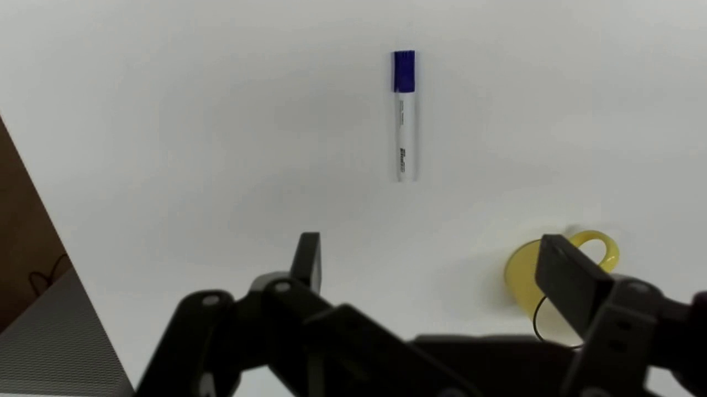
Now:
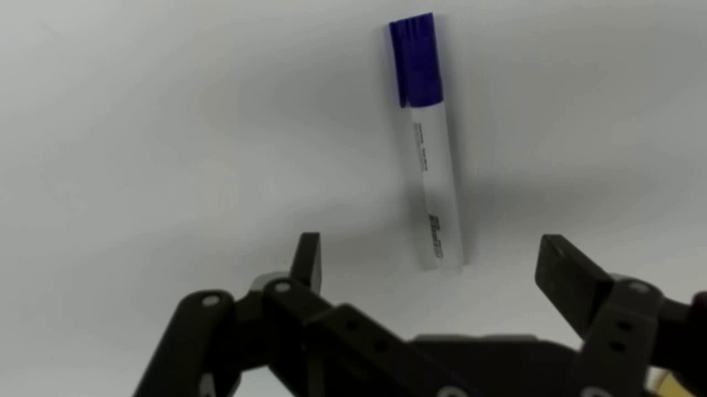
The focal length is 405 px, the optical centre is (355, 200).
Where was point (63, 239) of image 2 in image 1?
[201, 140]
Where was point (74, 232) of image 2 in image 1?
[208, 136]
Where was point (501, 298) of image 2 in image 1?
[431, 203]
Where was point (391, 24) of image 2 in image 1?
[395, 52]
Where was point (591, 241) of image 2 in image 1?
[478, 175]
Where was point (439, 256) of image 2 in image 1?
[403, 171]
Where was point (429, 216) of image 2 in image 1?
[400, 149]
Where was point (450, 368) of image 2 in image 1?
on the gripper
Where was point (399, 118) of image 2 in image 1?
[392, 97]
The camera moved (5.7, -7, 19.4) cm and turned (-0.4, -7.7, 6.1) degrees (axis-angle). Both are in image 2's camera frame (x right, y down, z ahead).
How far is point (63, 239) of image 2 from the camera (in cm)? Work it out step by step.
In image 1: (201, 140)
Lens distortion: small
With the camera's turn undone = (201, 140) rotated by (0.4, 7.7, -6.1) degrees = (255, 153)
Disparity in x = 255 - 63 = 192 px
Pixels from centre = 255 - 355 = -100 px
Depth = (focal length * move right - pixels from centre * move ahead) / disparity = (405 * 5.7 - (-100) * 19.4) / 192 = (2308.5 - (-1940)) / 192 = 4248.5 / 192 = 22.1 cm
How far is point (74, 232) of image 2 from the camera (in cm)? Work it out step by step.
In image 1: (208, 136)
Lens distortion: small
With the camera's turn undone = (208, 136) rotated by (0.4, 7.7, -6.1) degrees = (261, 148)
Disparity in x = 261 - 74 = 187 px
Pixels from centre = 261 - 355 = -94 px
Depth = (focal length * move right - pixels from centre * move ahead) / disparity = (405 * 5.7 - (-94) * 19.4) / 187 = (2308.5 - (-1823.6)) / 187 = 4132.1 / 187 = 22.1 cm
